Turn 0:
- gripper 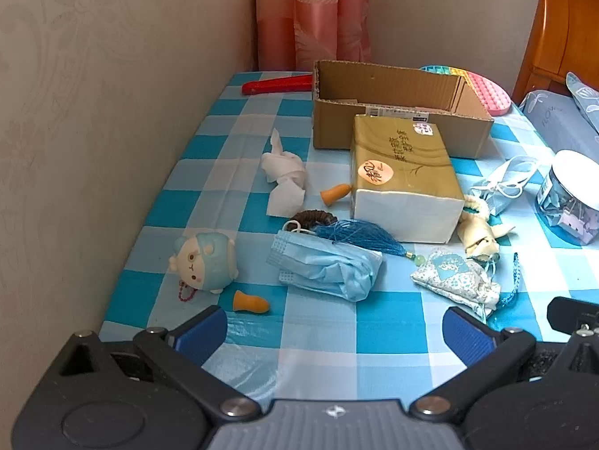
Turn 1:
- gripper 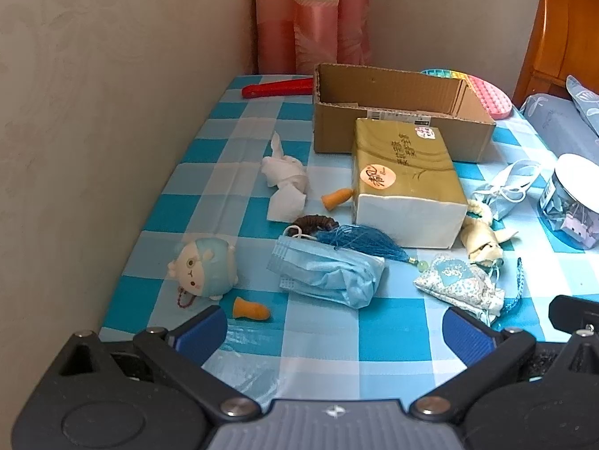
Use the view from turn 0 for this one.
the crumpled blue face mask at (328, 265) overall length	8.4 cm
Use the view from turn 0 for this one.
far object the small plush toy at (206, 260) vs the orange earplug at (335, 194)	the orange earplug
